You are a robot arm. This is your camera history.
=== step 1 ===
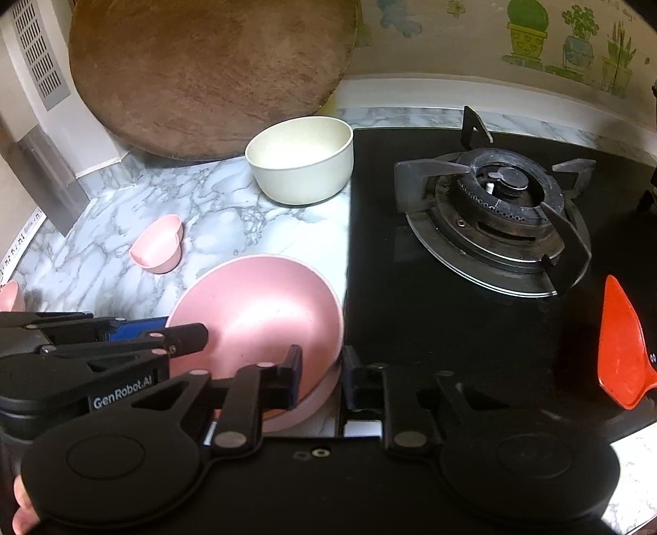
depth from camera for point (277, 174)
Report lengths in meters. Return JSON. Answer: {"answer_m": 0.265}
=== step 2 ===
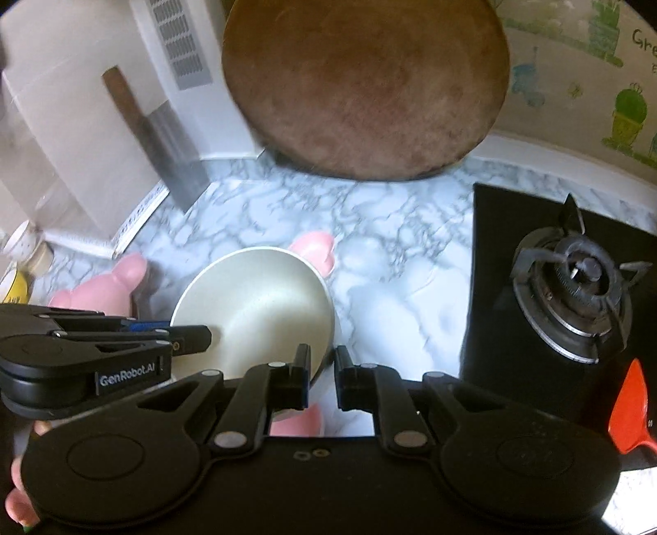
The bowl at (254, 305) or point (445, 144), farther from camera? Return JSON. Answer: {"answer": "point (445, 144)"}
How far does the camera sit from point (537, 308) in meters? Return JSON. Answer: {"answer_m": 0.285}
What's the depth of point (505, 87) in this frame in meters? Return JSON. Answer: {"answer_m": 0.269}
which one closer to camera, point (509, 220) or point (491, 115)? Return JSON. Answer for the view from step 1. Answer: {"answer": "point (509, 220)"}
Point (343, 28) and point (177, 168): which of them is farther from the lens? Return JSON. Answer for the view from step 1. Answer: {"answer": "point (177, 168)"}
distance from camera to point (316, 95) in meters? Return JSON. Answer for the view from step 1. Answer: {"answer_m": 0.327}
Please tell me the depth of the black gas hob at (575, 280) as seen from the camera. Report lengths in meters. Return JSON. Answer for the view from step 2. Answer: {"answer_m": 0.265}
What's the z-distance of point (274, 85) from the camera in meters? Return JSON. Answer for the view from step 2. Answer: {"answer_m": 0.349}
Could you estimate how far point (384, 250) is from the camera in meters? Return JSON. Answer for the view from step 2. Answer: {"answer_m": 0.385}
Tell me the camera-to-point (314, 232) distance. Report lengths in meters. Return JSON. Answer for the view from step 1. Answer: {"answer_m": 0.285}
